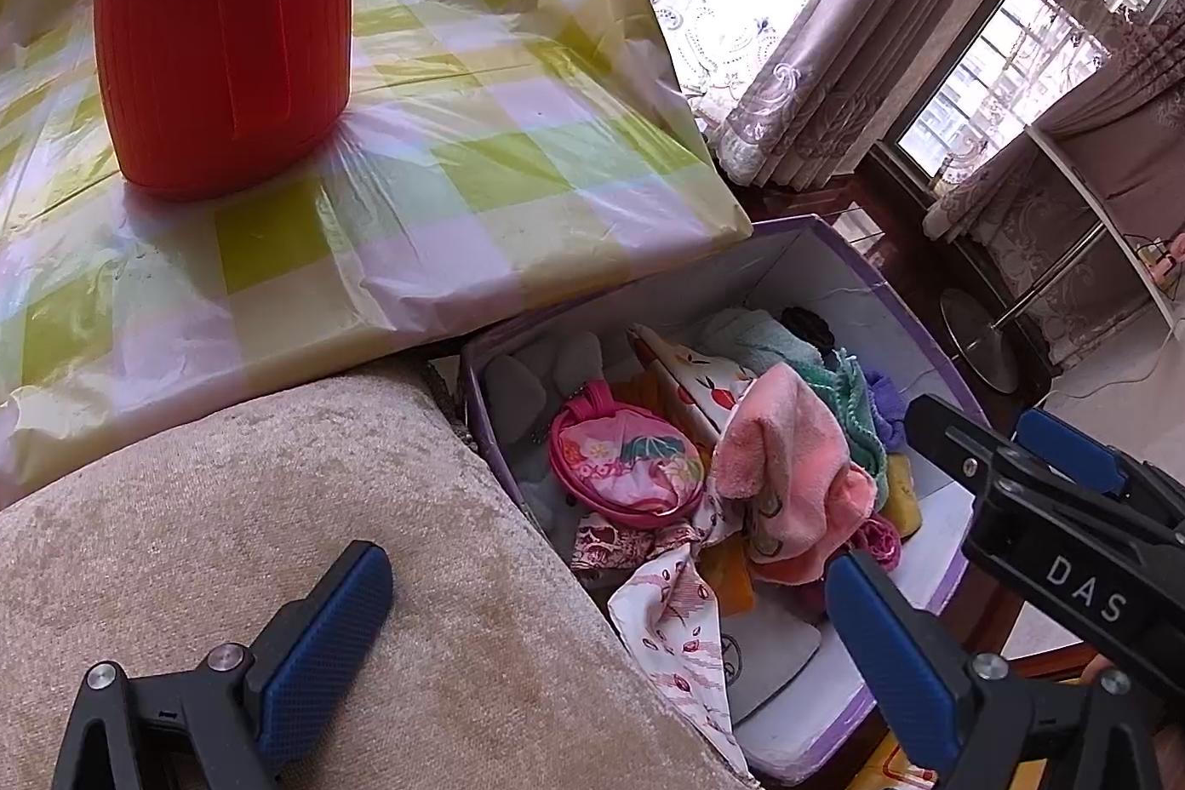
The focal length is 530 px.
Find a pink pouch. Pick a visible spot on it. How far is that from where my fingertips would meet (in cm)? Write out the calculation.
Where the fingertips would meet: pixel (605, 534), depth ≈ 13.1 cm
Pink pouch: pixel (618, 458), depth ≈ 22.2 cm
Forward = object depth - fingertip depth = 22.2 - 13.1 = 9.1 cm
Right of the fingertips ≈ 0.5 cm
Down from the fingertips ≈ -0.9 cm
Straight-line distance = sqrt(forward^2 + right^2 + down^2) = sqrt(9.1^2 + 0.5^2 + (-0.9)^2) = 9.2 cm
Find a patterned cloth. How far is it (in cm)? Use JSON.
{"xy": [514, 154], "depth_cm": 24.6}
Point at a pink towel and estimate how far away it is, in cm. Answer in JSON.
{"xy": [784, 450], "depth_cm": 20.8}
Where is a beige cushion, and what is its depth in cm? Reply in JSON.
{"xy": [495, 765], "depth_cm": 8.4}
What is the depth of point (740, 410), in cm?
21.7
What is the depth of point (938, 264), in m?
1.636
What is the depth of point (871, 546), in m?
0.283
